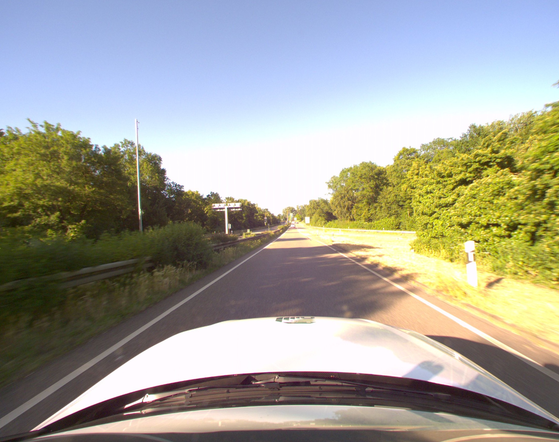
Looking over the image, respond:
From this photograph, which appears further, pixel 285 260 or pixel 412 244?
pixel 412 244

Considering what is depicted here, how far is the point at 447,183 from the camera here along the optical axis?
1284 centimetres

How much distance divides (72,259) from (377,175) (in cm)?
7831

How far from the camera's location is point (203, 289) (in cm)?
613

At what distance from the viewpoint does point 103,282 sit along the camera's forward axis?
5.16 metres

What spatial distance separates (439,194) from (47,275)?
1565 cm

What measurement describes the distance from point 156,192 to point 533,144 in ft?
239

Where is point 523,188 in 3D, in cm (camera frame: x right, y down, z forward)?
(683, -91, 631)

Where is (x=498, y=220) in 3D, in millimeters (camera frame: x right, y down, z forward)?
(8857, -25, 9147)

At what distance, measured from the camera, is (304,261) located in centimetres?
1058

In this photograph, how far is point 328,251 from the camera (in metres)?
14.9

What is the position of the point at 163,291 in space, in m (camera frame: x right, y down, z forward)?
(-2.82, 1.71, 5.99)

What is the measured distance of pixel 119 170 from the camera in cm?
1852

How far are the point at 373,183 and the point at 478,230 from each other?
63.4 m

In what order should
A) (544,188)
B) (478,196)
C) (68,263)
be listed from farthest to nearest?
(478,196) > (544,188) > (68,263)

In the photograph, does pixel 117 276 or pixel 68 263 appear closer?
pixel 68 263

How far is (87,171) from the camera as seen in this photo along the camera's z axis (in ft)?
62.9

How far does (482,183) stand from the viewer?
1005 cm

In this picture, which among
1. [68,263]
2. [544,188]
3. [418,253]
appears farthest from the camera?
[418,253]

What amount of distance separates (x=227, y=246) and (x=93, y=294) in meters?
9.33

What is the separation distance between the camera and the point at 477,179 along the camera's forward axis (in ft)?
38.9

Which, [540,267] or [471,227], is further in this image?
[471,227]

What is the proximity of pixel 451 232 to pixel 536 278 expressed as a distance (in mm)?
5894
